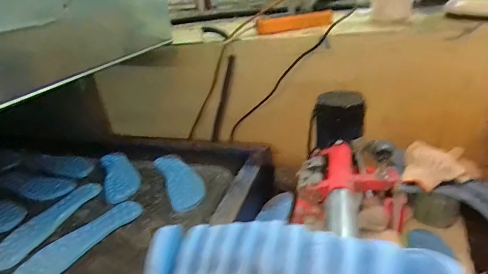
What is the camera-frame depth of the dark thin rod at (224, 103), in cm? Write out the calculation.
Edge pixels: (233, 54), (214, 141)
Actual size across the line of sight ≈ 23.5 cm
Apparent size = sqrt((233 - 214)^2 + (141 - 54)^2) = 89 px
Focal length ≈ 330 px
Distance from the camera = focal length * actual size / apparent size = 330 * 23.5 / 89 = 87.1 cm
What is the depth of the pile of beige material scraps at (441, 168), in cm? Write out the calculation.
Edge pixels: (404, 162), (481, 174)
Actual size across the line of sight ≈ 15.3 cm
Apparent size = sqrt((481 - 404)^2 + (174 - 162)^2) = 78 px
Distance from the camera = focal length * actual size / apparent size = 330 * 15.3 / 78 = 64.7 cm
